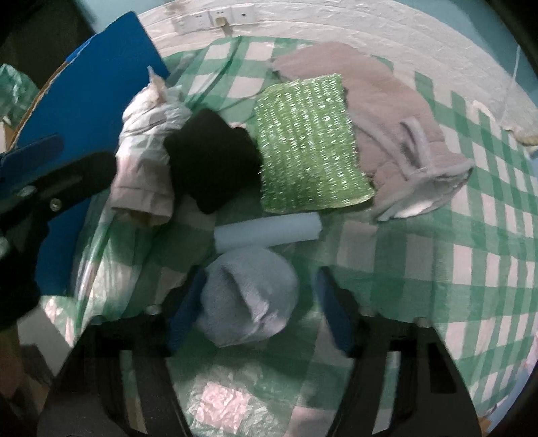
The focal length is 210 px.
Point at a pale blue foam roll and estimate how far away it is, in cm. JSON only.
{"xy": [269, 232], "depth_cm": 13.0}
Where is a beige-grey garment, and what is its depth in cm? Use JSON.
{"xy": [397, 111], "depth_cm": 10.5}
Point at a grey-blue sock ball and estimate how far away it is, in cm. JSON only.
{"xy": [249, 296], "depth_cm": 9.2}
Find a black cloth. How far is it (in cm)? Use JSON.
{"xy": [212, 158], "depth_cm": 12.1}
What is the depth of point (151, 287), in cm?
13.0
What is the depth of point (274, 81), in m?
0.180
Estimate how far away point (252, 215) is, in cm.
14.6
